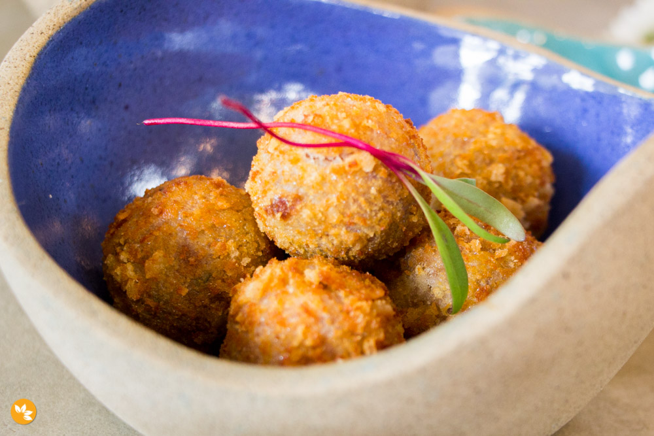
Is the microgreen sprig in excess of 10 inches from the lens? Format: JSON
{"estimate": false}
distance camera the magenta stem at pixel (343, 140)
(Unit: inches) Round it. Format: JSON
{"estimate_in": 6}
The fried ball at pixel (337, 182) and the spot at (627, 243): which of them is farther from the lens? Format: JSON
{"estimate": "fried ball at pixel (337, 182)"}
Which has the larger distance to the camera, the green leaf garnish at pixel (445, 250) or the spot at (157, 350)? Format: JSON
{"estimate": "green leaf garnish at pixel (445, 250)"}
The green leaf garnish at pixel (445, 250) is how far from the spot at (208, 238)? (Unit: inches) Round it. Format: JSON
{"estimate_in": 2}
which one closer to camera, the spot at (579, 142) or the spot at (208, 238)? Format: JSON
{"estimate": "spot at (208, 238)"}
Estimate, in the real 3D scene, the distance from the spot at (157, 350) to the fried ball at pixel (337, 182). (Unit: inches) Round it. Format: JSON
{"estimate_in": 2}
